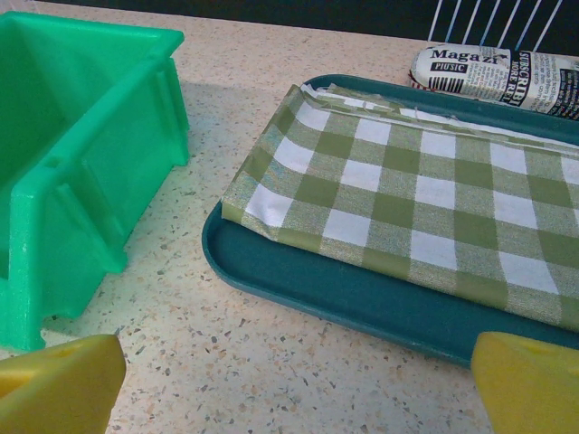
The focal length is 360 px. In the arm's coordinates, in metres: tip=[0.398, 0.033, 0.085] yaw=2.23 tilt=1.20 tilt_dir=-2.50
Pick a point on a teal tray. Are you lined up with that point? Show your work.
Teal tray: pixel (362, 303)
Spot straight below the gripper: (290, 421)
Offset right in the image: about 0.037 m
Offset up in the image: about 0.052 m
Image right, in the arm's axes = (cos(yaw), sin(yaw)) = (cos(2.23), sin(2.23)) = (-0.612, 0.790)
Image up, in the arm's axes = (-sin(yaw), cos(yaw)) = (-0.790, -0.612)
Move = offset right * image right + offset up * image up = 0.037 * (-0.612, 0.790) + 0.052 * (-0.790, -0.612) = (-0.064, -0.003) m
Target = tip + move = (0.398, 0.033) + (-0.064, -0.003) = (0.334, 0.030) m
Length of the move = sqrt((-0.064)^2 + (-0.003)^2) = 0.064 m
Lined up (within 0.02 m)? 0.064 >= 0.02, so no
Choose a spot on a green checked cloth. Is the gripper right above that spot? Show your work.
Green checked cloth: pixel (425, 208)
Spot straight below the gripper: (290, 421)
Offset right in the image: about 0.083 m
Offset up in the image: about 0.113 m
Image right, in the arm's axes = (cos(yaw), sin(yaw)) = (cos(2.23), sin(2.23)) = (-0.612, 0.790)
Image up, in the arm's axes = (-sin(yaw), cos(yaw)) = (-0.790, -0.612)
Move = offset right * image right + offset up * image up = 0.083 * (-0.612, 0.790) + 0.113 * (-0.790, -0.612) = (-0.140, -0.004) m
Target = tip + move = (0.398, 0.033) + (-0.140, -0.004) = (0.258, 0.029) m
Length of the move = sqrt((-0.140)^2 + (-0.004)^2) = 0.140 m
Lined up (within 0.02 m)? 0.140 >= 0.02, so no
